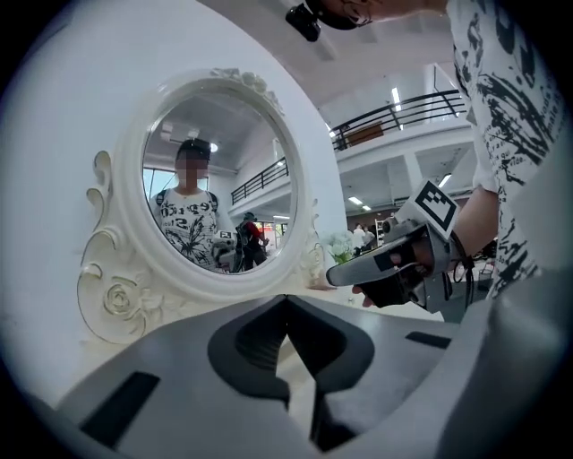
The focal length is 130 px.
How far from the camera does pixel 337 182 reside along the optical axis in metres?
0.973

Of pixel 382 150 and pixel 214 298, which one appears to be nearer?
pixel 214 298

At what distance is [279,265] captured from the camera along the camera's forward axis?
0.344m

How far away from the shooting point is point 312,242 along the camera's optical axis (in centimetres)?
47.6

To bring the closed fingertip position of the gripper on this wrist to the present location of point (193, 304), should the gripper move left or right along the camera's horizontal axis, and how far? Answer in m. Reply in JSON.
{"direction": "left", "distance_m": 0.173}

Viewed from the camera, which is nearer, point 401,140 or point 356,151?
point 401,140

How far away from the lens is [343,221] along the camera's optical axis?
913 mm

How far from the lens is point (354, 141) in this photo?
2662 mm

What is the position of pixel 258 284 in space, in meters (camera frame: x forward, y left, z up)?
(0.282, 0.063, -0.123)

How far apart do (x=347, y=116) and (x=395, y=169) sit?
1.743 m

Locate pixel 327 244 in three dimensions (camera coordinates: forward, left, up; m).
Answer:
(0.553, -0.169, -0.064)

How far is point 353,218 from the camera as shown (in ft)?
16.227

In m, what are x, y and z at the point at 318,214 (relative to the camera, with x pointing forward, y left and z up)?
(0.522, -0.123, 0.057)

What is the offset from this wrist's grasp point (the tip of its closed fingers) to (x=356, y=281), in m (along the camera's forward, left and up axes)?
(0.020, -0.067, -0.003)

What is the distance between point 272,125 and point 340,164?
2.857m

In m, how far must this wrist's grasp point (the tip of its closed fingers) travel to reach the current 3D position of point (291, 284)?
0.295

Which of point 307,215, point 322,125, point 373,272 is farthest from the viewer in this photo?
point 322,125

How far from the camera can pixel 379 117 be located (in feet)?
7.112

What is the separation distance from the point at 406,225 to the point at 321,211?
477 millimetres

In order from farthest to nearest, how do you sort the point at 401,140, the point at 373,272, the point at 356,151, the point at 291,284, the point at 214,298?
the point at 356,151 → the point at 401,140 → the point at 291,284 → the point at 214,298 → the point at 373,272

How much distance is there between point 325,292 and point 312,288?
5.7 centimetres

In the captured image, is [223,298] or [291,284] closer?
[223,298]

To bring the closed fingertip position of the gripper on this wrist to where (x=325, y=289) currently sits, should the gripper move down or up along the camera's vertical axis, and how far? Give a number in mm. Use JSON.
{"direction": "down", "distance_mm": 137}

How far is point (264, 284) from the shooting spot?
0.296 metres

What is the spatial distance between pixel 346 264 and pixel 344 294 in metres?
0.319

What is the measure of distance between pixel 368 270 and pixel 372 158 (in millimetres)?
3091

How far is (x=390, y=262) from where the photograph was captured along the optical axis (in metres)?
0.116
